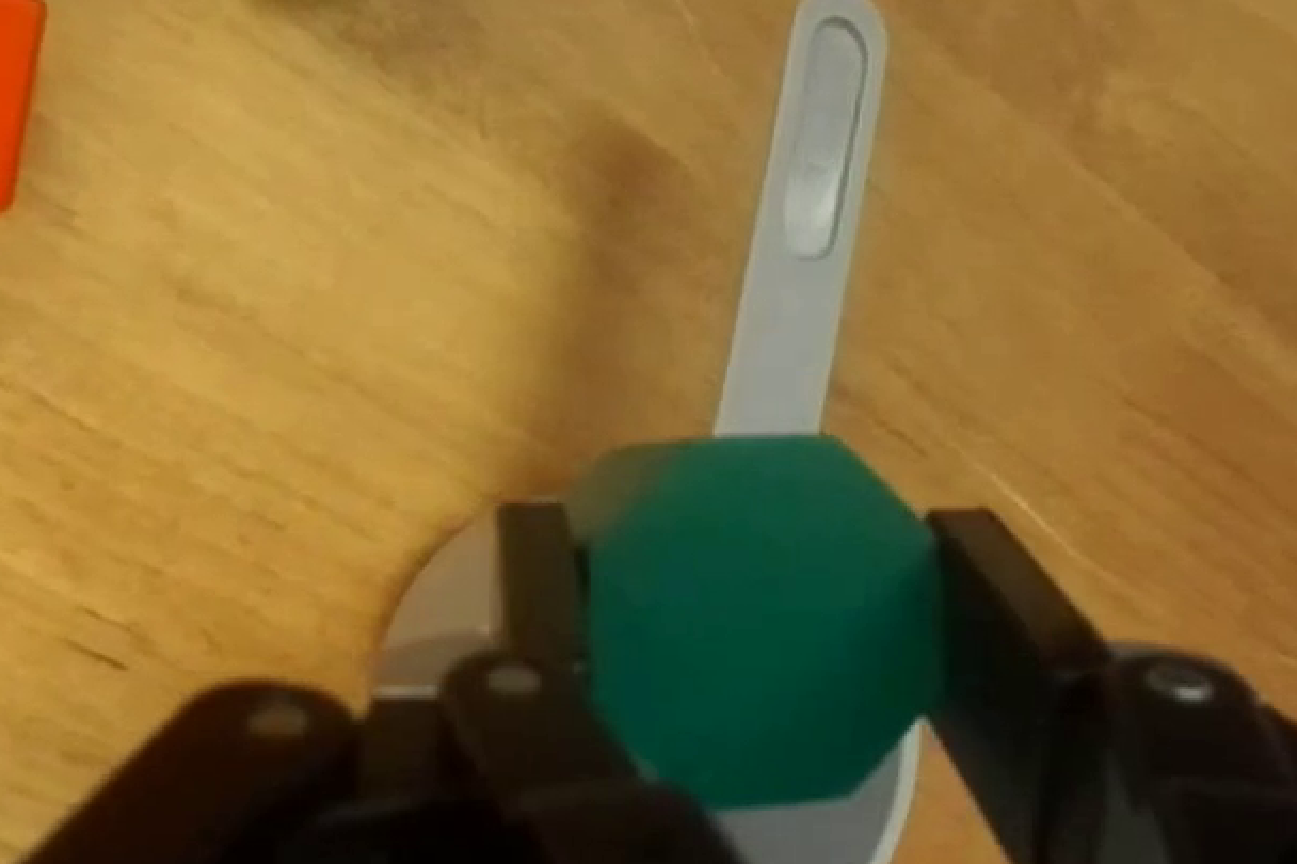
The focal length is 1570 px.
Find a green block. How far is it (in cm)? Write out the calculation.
Position in the image: (762, 553)
Endpoints: (742, 437), (783, 804)
Size in the image = sqrt((783 - 742)**2 + (804 - 437)**2) = 369 px
True size ~ 4.0 cm
Depth = focal length * true size / size in the image = 1570 * 4.0 / 369 = 17.0 cm
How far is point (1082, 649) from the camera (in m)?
0.134
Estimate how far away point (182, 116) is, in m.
0.275
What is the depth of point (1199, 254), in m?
0.362
